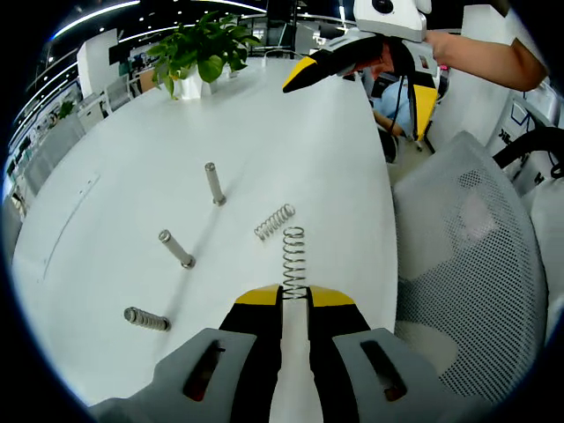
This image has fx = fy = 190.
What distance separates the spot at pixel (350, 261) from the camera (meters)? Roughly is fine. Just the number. 0.19
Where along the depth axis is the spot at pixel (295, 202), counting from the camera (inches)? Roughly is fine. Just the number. 9
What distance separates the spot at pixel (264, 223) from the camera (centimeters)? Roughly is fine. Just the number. 21
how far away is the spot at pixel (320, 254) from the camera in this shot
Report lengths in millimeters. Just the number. 195
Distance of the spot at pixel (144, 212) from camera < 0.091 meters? No
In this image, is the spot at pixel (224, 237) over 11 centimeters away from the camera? Yes
